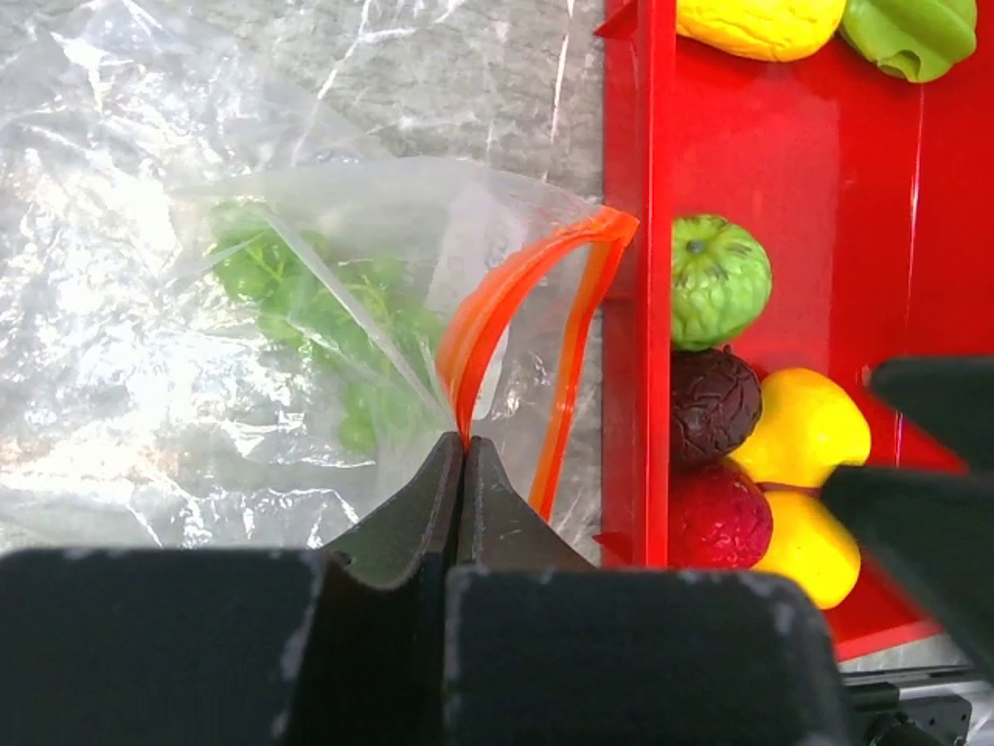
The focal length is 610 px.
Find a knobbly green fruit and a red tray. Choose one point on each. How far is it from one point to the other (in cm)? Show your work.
Knobbly green fruit: pixel (722, 275), depth: about 30.2 cm
Red tray: pixel (854, 170), depth: about 41.4 cm
Difference across the image: about 16.3 cm
Depth difference = 41.4 - 30.2 = 11.2 cm
Straight-line distance = sqrt(difference across the image^2 + depth difference^2) = sqrt(16.3^2 + 11.2^2) = 19.8 cm
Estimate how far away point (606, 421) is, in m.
0.365
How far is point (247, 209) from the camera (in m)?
0.293
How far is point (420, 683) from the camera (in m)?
0.059
